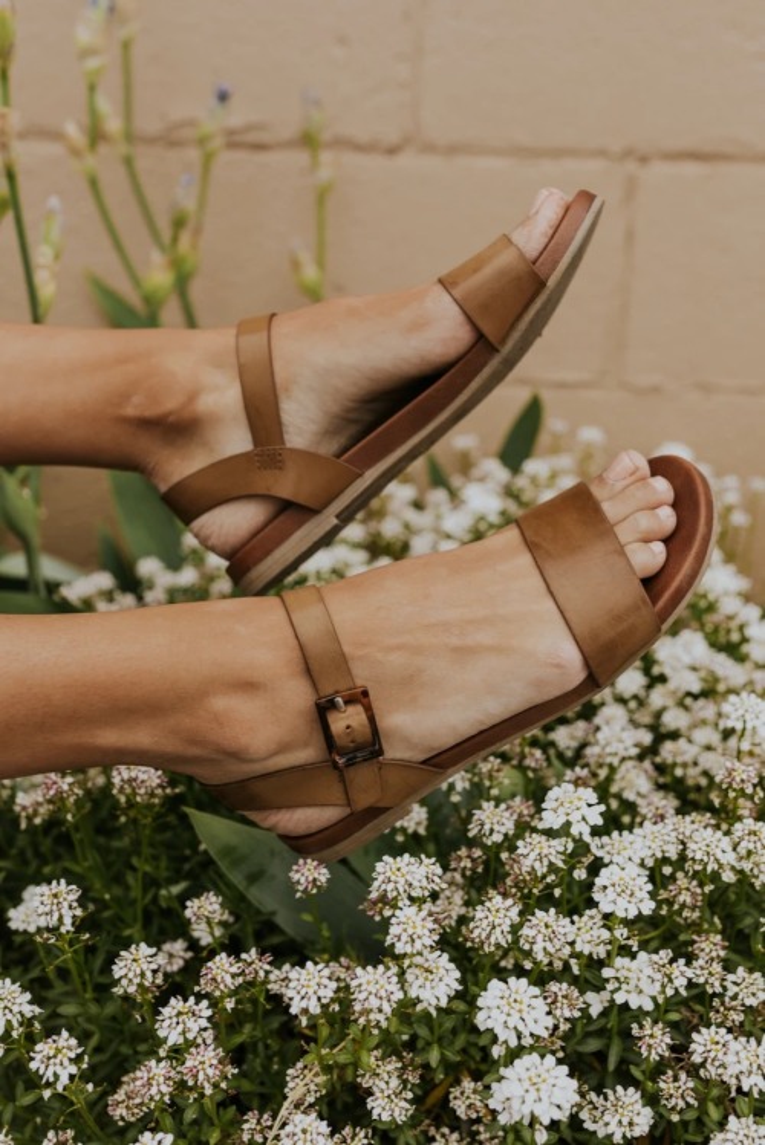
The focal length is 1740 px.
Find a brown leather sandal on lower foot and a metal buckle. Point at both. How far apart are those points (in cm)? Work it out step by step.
Brown leather sandal on lower foot: at (586, 613), depth: about 76.4 cm
Metal buckle: at (329, 736), depth: about 74.1 cm
Gap across the image: about 12.3 cm
Depth gap = 76.4 - 74.1 = 2.3 cm
Straight-line distance = sqrt(gap across the image^2 + depth gap^2) = sqrt(12.3^2 + 2.3^2) = 12.5 cm
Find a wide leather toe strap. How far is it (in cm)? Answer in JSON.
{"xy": [591, 580], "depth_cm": 77.1}
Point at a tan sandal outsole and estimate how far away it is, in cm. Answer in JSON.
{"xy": [530, 720], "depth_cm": 77.6}
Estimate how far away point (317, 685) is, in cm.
73.5
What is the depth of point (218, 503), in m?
0.87
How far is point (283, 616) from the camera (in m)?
0.74
